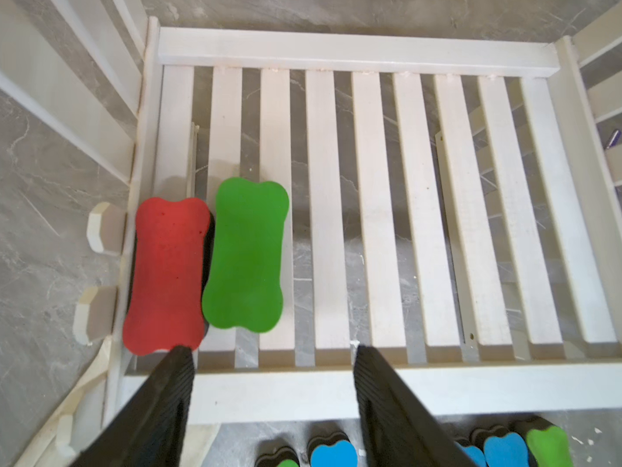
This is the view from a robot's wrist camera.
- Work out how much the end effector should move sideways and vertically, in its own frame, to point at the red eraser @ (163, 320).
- 4.9 centimeters left, 2.2 centimeters down.
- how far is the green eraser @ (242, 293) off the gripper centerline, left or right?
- 1.3 centimeters left.
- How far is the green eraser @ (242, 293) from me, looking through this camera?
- 14.1 centimeters.
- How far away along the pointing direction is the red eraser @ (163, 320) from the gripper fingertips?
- 3.5 centimeters.
